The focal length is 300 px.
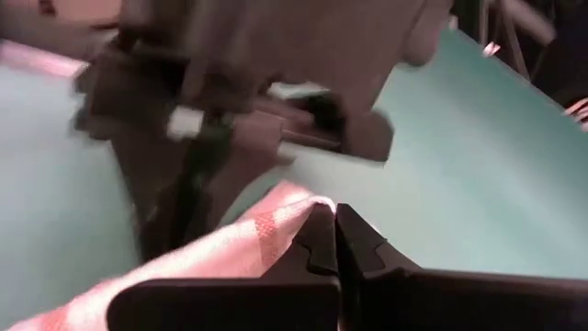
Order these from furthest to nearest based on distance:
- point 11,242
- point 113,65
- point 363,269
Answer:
point 11,242, point 113,65, point 363,269

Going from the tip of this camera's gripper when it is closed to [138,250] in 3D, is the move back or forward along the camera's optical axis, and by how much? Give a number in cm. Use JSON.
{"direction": "forward", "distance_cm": 4.0}

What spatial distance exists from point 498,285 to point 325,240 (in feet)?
0.144

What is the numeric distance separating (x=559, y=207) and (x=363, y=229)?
0.271m

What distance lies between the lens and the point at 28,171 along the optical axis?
150 millimetres

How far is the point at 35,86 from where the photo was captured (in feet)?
0.587

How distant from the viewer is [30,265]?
0.423 feet

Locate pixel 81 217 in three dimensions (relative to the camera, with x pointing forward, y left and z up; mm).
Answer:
(148, 108, -25)

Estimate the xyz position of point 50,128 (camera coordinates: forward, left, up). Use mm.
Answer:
(168, 140, 22)

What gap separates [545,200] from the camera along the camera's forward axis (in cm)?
25.7

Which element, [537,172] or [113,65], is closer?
[113,65]

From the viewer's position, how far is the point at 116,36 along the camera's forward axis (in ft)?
0.305

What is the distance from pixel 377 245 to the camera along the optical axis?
7.2 cm

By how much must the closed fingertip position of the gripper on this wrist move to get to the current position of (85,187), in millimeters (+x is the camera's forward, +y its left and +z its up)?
(48, 123, 8)

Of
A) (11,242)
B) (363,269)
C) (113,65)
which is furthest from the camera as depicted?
(11,242)

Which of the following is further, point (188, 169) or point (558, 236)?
point (558, 236)

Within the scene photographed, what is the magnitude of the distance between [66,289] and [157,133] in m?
0.084

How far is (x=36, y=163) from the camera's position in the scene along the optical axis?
0.154m

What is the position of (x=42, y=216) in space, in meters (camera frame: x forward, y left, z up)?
(0.141, 0.121, -0.023)

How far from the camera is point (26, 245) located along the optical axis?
5.19 inches

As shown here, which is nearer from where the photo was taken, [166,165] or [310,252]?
[310,252]

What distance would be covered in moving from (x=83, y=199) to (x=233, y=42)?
5.44 inches

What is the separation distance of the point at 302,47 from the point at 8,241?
0.504 feet

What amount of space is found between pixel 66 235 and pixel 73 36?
0.313ft

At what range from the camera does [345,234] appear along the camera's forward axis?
0.079 metres

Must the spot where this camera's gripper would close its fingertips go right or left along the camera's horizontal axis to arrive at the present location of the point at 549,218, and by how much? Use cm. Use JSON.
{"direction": "right", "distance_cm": 20.0}

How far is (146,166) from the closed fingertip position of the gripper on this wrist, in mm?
71
